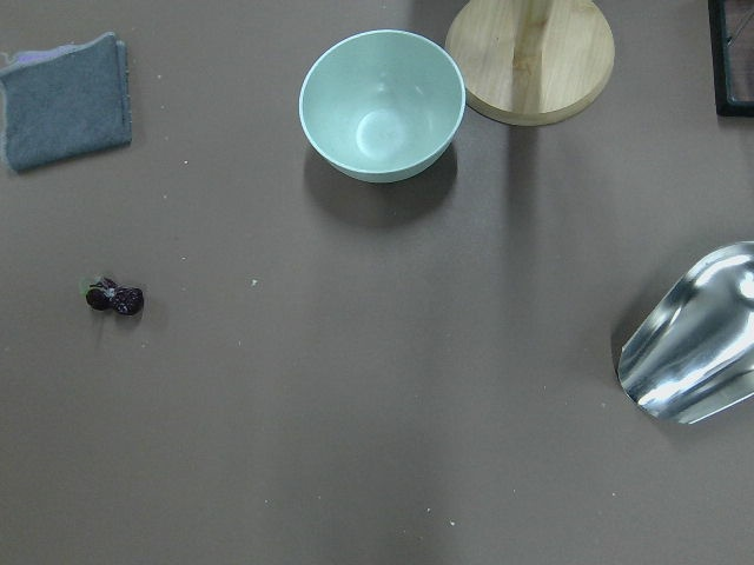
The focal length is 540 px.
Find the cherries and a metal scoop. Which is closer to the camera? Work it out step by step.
Cherries: at (114, 298), depth ≈ 45.4 cm
Metal scoop: at (694, 343), depth ≈ 39.2 cm
Comparison: 39.2 < 45.4
Closer to the camera: metal scoop
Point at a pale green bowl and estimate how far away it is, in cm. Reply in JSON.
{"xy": [381, 106], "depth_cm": 48.7}
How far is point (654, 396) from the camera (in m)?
0.396
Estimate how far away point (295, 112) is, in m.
0.509
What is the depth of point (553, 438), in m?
0.408
